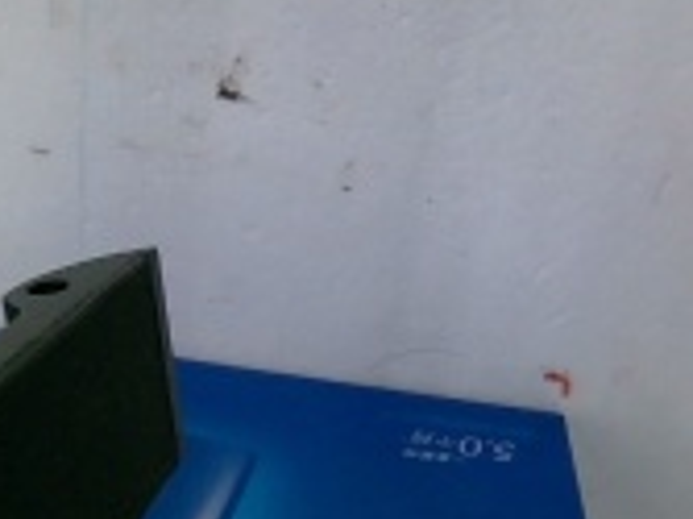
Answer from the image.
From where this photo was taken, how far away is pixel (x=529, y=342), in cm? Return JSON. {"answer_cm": 28.8}
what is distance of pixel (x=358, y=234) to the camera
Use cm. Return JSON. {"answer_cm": 28.2}
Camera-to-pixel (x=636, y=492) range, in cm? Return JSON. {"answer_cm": 30.2}
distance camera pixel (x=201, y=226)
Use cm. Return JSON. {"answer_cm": 28.7}
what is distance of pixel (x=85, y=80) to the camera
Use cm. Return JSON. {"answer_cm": 27.7}
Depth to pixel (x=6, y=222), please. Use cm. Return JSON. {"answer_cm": 29.4}
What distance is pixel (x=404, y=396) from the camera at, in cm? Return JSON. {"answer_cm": 29.5}
